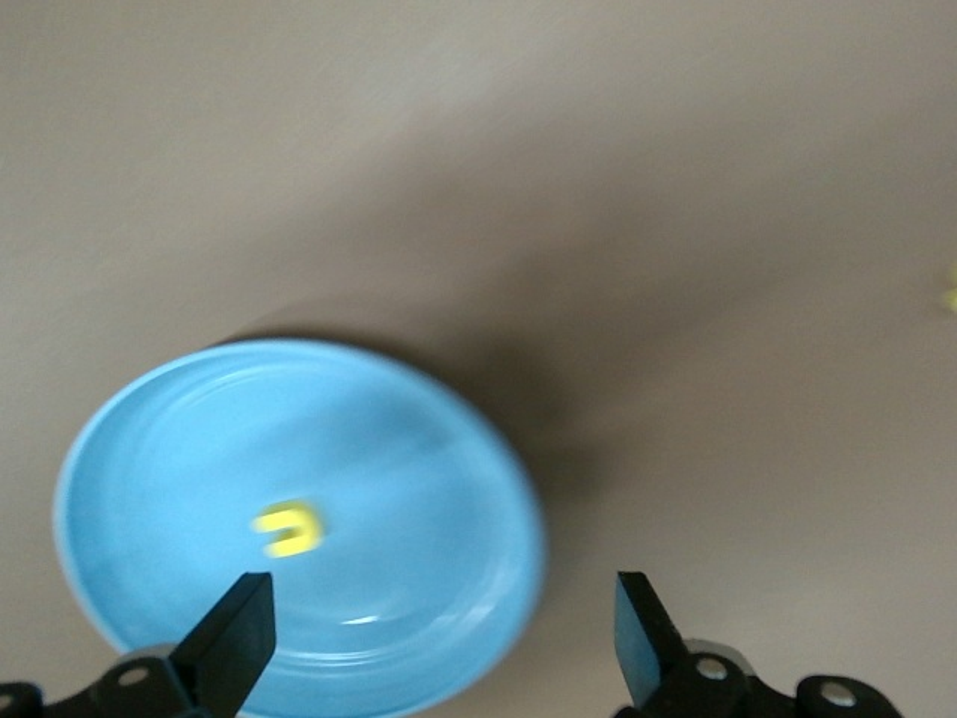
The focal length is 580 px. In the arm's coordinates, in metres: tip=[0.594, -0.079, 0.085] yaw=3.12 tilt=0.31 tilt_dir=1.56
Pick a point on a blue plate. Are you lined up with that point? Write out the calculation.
Blue plate: at (434, 449)
Spot straight below the gripper: (456, 444)
Error right in the picture: about -0.010 m
Error up in the picture: about -0.004 m
Picture right, in the arm's axes = (cos(yaw), sin(yaw)) = (cos(3.12), sin(3.12)) = (-1.000, 0.022)
Picture up, in the arm's axes = (-sin(yaw), cos(yaw)) = (-0.022, -1.000)
Move = error right * picture right + error up * picture up = -0.010 * (-1.000, 0.022) + (-0.004) * (-0.022, -1.000) = (0.010, 0.004) m
Target = tip + move = (0.594, -0.079) + (0.010, 0.004) = (0.604, -0.075) m
Distance to move = sqrt(0.010^2 + 0.004^2) = 0.011 m
Lined up (within 0.02 m)? 0.011 < 0.02, so yes
